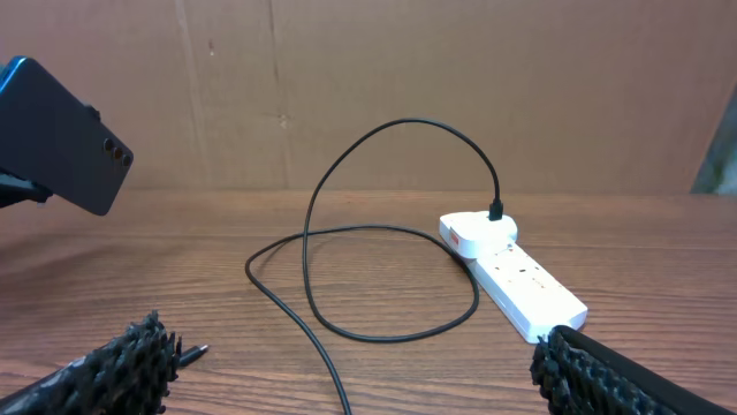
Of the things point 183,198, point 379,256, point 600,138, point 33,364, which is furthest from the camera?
point 183,198

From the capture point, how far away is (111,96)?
0.598 meters

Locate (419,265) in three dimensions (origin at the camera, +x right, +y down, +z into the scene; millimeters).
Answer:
(63, 69, 434)

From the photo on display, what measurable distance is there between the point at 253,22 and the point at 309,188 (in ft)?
0.870

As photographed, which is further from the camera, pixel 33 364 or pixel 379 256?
pixel 379 256

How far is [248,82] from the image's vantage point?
0.573 m

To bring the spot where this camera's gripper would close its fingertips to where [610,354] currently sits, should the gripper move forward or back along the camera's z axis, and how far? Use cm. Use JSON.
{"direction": "back", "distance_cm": 2.0}

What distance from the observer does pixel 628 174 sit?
1.928 ft

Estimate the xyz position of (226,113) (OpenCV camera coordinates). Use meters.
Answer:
(-0.222, -0.148, 0.596)

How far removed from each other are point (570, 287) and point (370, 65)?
1.289ft

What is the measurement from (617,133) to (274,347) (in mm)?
569

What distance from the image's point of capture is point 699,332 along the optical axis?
0.329 m

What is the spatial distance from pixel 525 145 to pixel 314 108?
0.334 m

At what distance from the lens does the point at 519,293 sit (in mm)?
346

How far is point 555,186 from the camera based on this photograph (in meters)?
0.607

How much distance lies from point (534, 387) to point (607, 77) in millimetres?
460

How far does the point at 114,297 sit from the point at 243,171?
11.64 inches

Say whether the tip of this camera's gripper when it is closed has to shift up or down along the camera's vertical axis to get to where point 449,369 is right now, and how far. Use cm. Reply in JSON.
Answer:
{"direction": "down", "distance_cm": 9.8}

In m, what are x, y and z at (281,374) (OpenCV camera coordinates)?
(-0.068, 0.137, 0.304)

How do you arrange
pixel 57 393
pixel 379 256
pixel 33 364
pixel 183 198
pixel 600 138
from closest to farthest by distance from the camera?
pixel 57 393
pixel 33 364
pixel 379 256
pixel 600 138
pixel 183 198

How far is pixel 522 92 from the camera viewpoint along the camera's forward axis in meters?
0.549

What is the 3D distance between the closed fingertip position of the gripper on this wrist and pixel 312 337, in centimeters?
23.3

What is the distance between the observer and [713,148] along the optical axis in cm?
55.9

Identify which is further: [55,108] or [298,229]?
[298,229]

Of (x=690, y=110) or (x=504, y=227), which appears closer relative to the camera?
(x=504, y=227)

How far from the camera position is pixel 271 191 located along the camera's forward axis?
0.636 metres

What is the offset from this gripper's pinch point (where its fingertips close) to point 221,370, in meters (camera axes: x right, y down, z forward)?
(-0.119, 0.102, 0.214)
